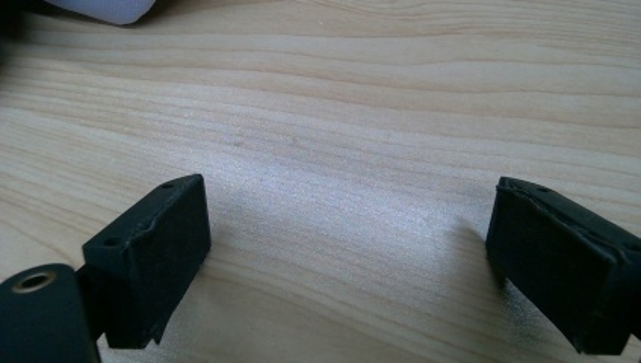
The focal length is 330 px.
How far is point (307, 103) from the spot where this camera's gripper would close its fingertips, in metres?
0.042

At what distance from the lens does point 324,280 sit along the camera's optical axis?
3.75 inches

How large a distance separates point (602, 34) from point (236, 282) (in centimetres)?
17.8

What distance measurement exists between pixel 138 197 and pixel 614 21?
8.12 inches

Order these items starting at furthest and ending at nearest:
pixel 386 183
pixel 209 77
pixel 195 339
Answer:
pixel 209 77 > pixel 386 183 > pixel 195 339

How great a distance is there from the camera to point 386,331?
8.9cm

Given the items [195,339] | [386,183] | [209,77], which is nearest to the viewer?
[195,339]

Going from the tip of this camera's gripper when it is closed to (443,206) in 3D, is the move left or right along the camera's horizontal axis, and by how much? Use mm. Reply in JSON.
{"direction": "right", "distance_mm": 31}

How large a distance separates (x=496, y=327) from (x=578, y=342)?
2.9cm

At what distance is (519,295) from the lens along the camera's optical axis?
0.093 m

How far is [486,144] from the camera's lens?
0.116 m

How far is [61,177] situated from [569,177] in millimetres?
172

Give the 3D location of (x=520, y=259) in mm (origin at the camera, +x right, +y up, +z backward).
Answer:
(47, -18, -76)

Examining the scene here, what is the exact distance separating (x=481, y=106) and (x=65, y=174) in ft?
0.493

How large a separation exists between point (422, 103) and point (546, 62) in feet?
0.190

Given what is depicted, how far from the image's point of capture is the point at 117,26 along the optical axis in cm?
14.3

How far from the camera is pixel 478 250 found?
0.099m

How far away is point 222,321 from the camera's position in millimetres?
91

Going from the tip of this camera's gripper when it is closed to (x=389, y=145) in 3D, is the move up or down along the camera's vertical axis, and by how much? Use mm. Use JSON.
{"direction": "up", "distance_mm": 21}

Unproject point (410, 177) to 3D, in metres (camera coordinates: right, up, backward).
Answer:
(0.031, 0.002, -0.110)

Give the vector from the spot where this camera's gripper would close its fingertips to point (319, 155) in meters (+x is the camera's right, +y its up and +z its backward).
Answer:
(-0.009, 0.018, -0.002)

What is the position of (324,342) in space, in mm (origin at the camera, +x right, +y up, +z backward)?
(1, -43, -88)

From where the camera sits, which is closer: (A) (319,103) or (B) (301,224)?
(B) (301,224)

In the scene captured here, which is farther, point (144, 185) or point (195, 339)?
point (144, 185)

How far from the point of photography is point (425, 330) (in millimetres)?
89

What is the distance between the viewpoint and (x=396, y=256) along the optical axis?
3.87 inches
